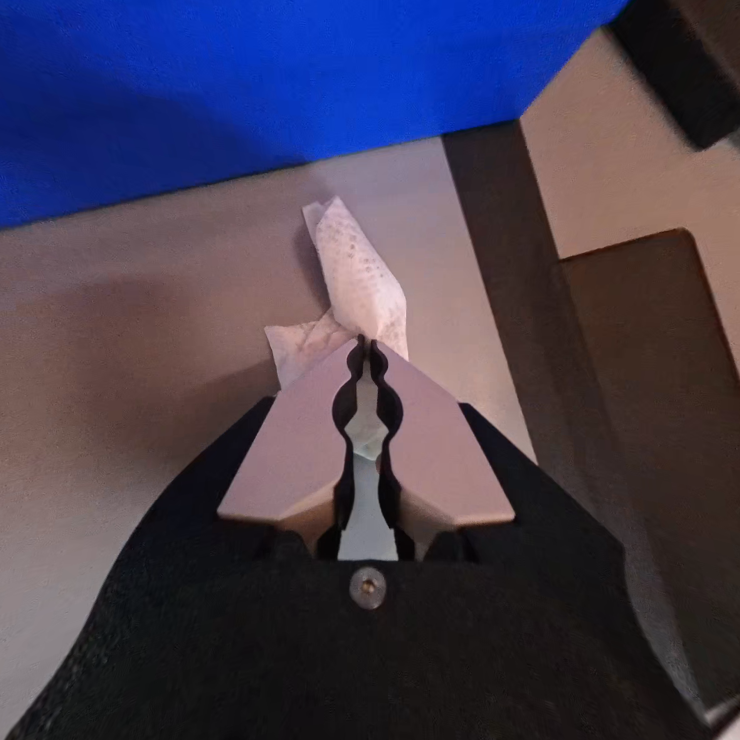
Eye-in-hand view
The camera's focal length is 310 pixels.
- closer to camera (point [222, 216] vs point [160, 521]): point [160, 521]
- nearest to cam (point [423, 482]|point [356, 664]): point [356, 664]
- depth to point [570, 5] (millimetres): 109
